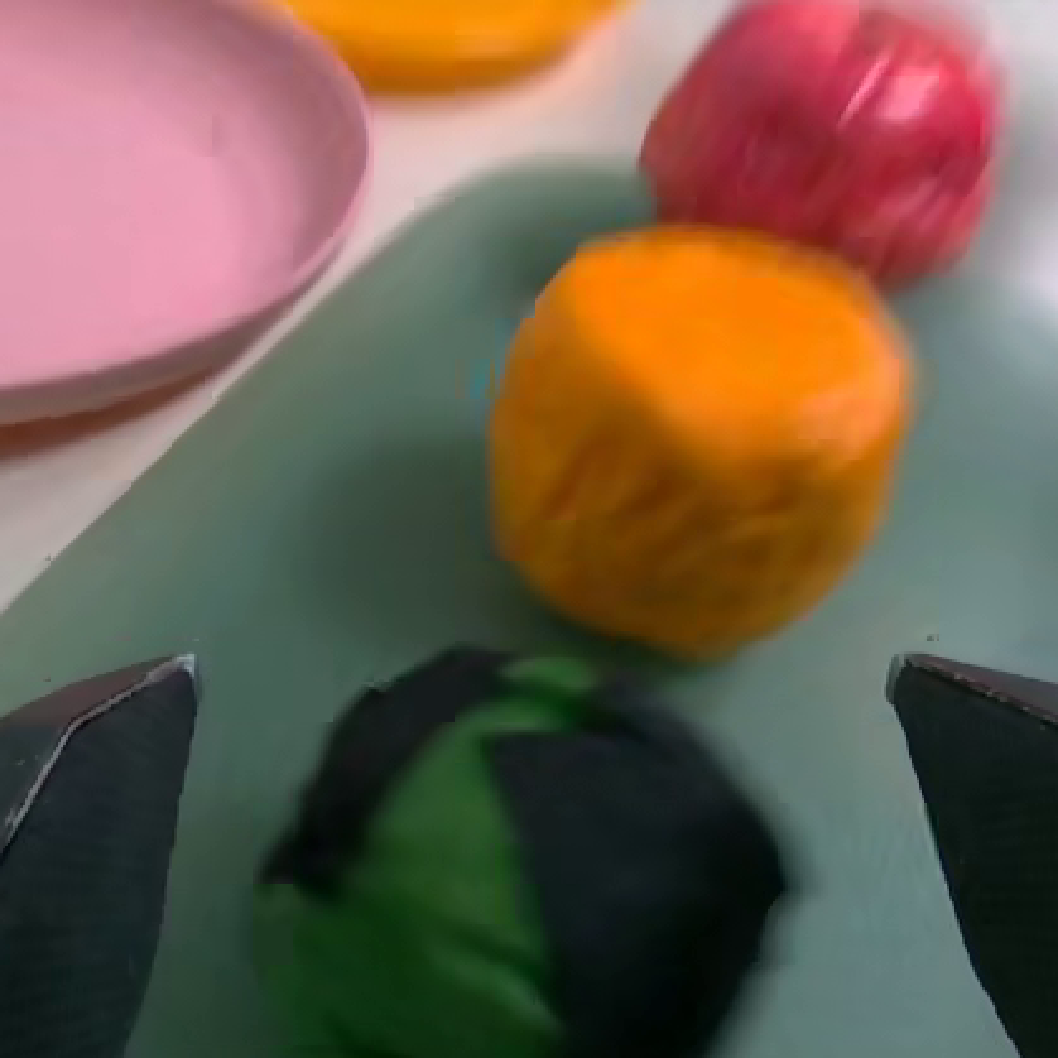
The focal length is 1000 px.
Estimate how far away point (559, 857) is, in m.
0.10
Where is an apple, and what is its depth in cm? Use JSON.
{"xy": [834, 122], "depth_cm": 20.4}
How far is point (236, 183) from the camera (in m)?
0.26
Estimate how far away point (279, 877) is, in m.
0.11
